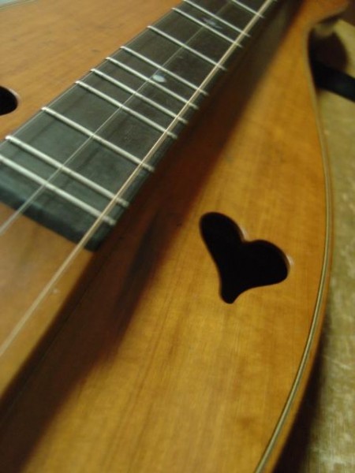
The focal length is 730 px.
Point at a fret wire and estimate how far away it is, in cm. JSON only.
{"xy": [65, 169], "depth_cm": 18.4}
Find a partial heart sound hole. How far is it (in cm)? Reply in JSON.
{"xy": [241, 257], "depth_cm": 21.8}
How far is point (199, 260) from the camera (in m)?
0.190
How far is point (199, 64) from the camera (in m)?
0.236
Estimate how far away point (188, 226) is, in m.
0.197
